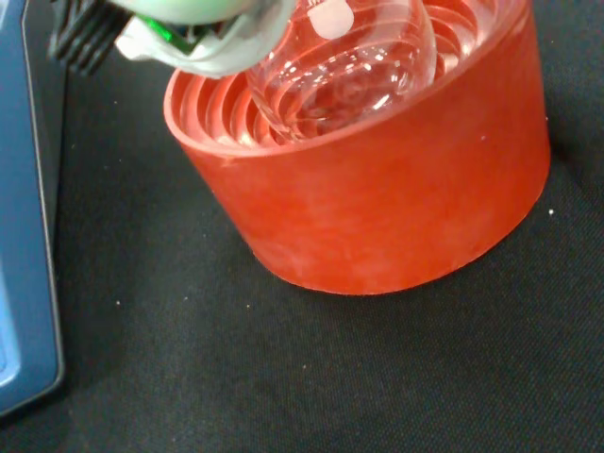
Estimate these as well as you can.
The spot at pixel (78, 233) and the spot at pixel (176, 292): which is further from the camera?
spot at pixel (78, 233)
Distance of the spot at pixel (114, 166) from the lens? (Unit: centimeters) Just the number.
23.7
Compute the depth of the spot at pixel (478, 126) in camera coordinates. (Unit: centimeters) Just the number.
12.0
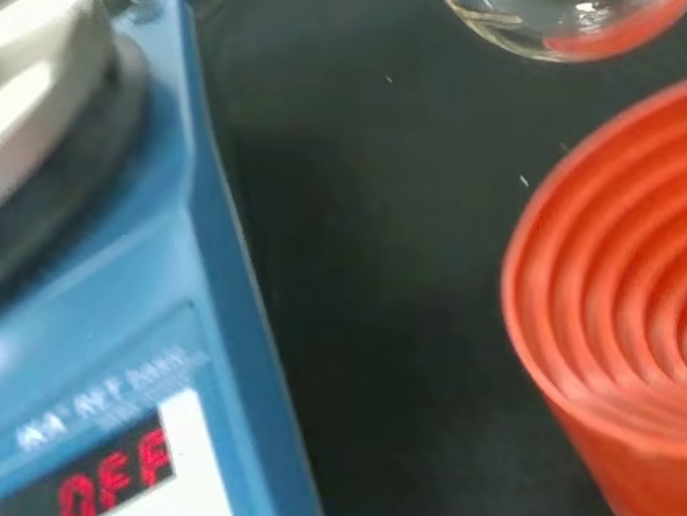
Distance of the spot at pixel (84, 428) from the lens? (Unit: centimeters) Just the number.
22.5
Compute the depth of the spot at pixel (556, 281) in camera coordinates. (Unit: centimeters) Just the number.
19.9
